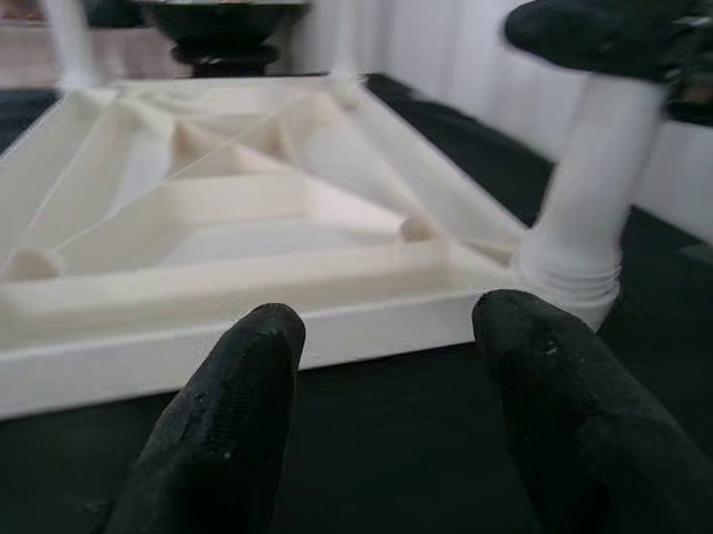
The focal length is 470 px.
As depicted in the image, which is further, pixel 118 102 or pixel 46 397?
pixel 118 102

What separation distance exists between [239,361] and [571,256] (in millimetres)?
199

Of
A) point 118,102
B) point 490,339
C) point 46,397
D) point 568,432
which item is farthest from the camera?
point 118,102

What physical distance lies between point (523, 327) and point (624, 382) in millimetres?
18

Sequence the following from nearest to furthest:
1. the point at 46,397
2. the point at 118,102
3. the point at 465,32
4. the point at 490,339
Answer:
1. the point at 490,339
2. the point at 46,397
3. the point at 118,102
4. the point at 465,32

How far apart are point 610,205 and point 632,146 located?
2.8 cm

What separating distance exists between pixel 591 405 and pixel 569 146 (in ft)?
0.61

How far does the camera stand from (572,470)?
6.3 cm

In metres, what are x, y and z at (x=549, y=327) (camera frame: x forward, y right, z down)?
(0.074, 0.031, 0.010)

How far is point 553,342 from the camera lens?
2.80 inches

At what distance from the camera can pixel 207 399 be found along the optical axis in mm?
65

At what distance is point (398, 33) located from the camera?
0.79m

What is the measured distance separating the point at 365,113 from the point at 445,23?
29.4 centimetres

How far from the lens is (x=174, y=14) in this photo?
0.93m

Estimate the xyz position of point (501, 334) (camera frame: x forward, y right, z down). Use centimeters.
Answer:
(8.4, 2.6, 1.2)

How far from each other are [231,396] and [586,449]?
1.90 inches

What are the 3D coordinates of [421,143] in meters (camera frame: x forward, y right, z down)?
(0.380, 0.053, -0.101)

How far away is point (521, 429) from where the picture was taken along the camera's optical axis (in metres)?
0.08

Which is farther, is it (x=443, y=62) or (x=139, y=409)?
(x=443, y=62)

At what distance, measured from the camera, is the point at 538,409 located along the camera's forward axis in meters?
0.07

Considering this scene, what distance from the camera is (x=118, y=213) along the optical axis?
10.14 inches

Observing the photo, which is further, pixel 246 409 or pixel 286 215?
pixel 286 215

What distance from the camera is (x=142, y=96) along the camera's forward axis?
0.48 metres
